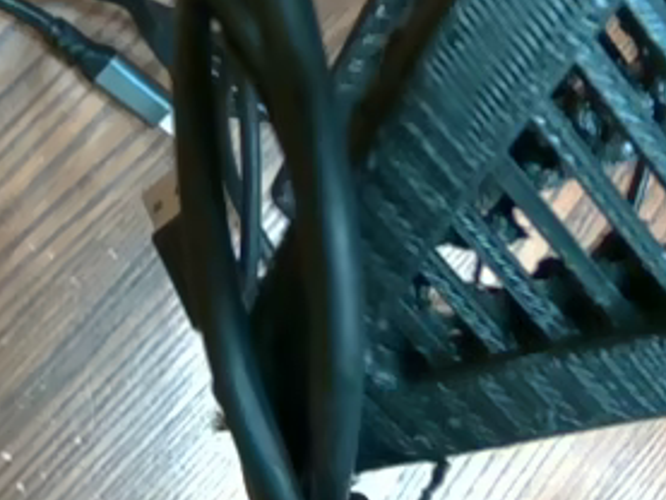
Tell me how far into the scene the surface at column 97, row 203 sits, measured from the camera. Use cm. 21.6 cm
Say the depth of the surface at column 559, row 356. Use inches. 2.6 in
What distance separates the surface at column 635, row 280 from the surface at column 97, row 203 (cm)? 17.5 cm
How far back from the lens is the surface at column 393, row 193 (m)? 0.062 m
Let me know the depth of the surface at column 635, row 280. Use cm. 6.7 cm
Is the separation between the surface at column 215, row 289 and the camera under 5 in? Yep
